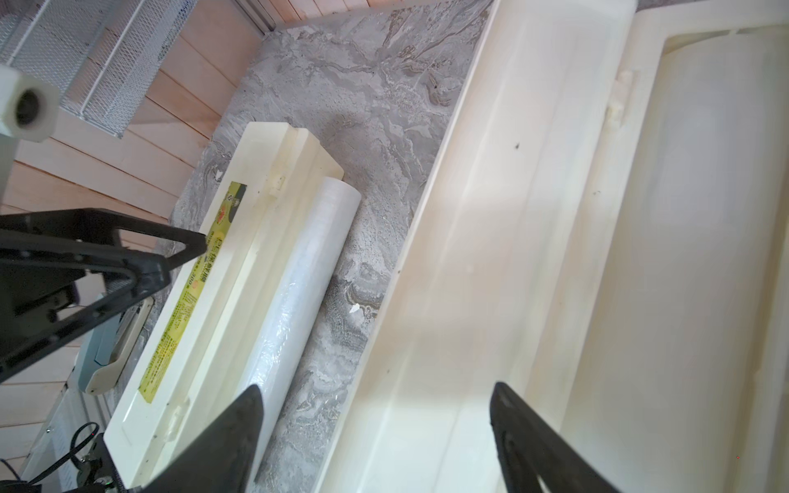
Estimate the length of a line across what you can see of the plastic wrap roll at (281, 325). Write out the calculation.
Actual span ≈ 4.6 cm
Endpoints: (264, 319), (308, 335)
Apparent span = √((308 − 264)² + (335 − 319)²) = 47 px
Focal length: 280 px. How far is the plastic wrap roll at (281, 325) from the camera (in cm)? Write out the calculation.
Depth = focal length × actual span / apparent span = 280 × 4.6 / 47 = 27.4 cm
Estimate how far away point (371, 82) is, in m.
0.38
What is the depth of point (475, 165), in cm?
16.0
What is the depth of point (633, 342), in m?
0.18
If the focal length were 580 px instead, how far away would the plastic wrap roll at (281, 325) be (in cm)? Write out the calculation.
Depth = focal length × actual span / apparent span = 580 × 4.6 / 47 = 56.8 cm
